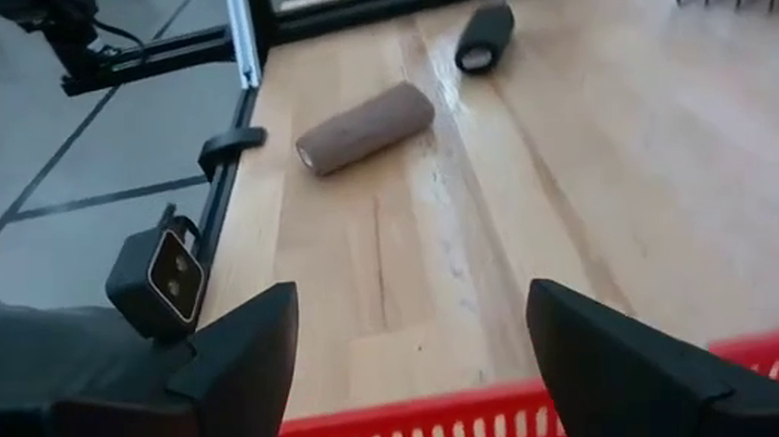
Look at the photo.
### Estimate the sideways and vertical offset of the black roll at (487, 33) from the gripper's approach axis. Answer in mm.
99 mm to the right; 59 mm up

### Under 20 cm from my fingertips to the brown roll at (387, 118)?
no

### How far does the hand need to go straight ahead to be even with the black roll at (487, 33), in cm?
around 37.2 cm

